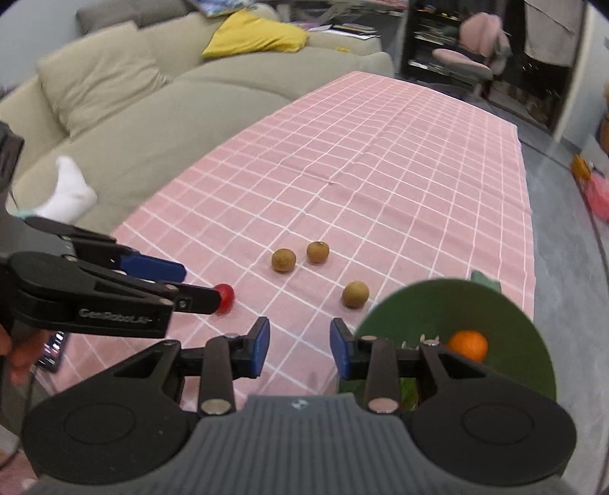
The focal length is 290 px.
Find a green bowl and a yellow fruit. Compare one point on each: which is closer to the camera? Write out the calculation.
Green bowl: pixel (440, 306), depth ≈ 23.3 cm
Yellow fruit: pixel (356, 293), depth ≈ 28.4 cm
Compare the depths: 23.3 < 28.4
Closer: green bowl
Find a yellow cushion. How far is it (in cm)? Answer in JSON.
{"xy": [244, 33], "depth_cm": 100.4}
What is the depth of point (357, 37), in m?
1.155
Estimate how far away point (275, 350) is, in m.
0.267
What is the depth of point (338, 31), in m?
1.212
